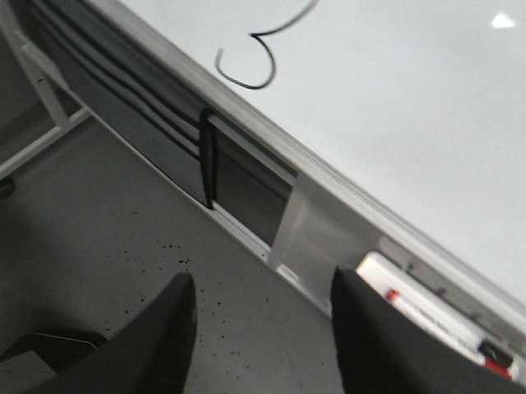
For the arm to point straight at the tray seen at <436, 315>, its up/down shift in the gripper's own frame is 19.8 cm down.
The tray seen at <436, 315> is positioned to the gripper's right.
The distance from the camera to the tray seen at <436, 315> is 41.8 cm.
